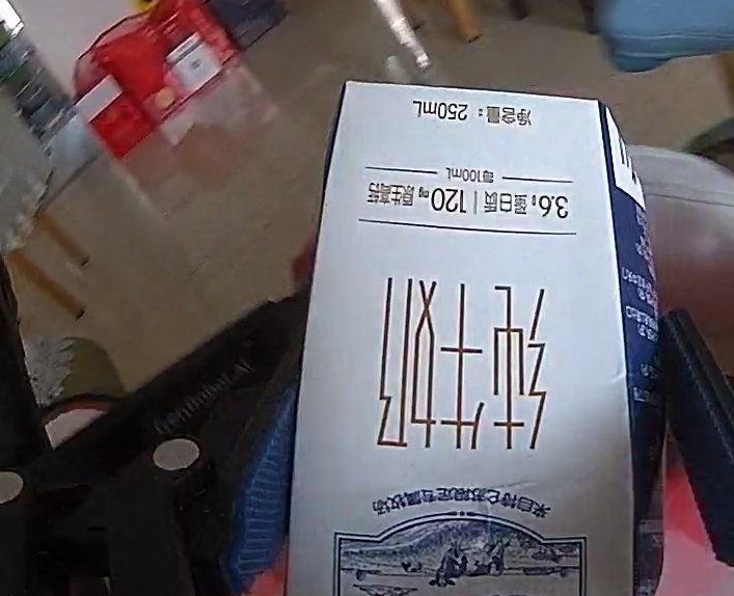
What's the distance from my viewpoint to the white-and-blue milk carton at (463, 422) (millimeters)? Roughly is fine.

99 mm

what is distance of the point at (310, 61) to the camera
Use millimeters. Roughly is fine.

2261 mm

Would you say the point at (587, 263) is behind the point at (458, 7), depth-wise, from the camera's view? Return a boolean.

False

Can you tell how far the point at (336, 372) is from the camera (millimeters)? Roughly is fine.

101 mm

